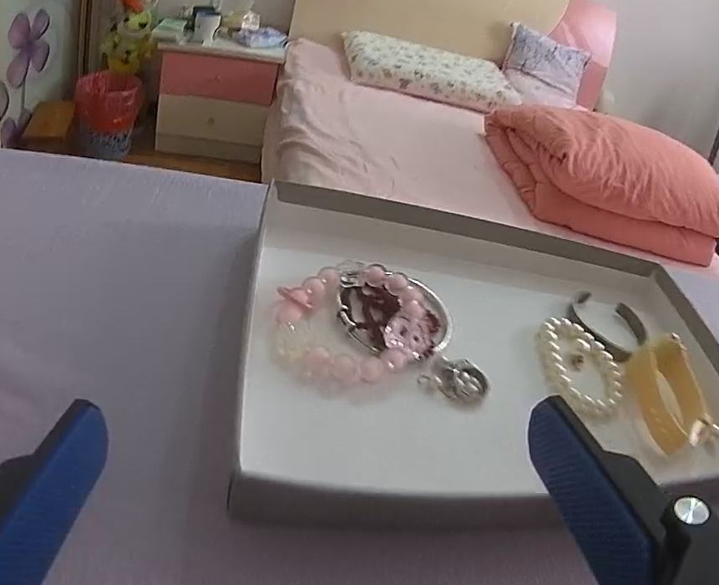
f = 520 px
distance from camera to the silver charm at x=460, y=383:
26 cm
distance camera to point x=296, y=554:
17 cm
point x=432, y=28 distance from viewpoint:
193 cm
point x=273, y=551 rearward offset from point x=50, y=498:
10 cm
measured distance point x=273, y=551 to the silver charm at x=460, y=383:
13 cm
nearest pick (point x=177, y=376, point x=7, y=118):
Point x=177, y=376
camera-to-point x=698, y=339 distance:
33 cm
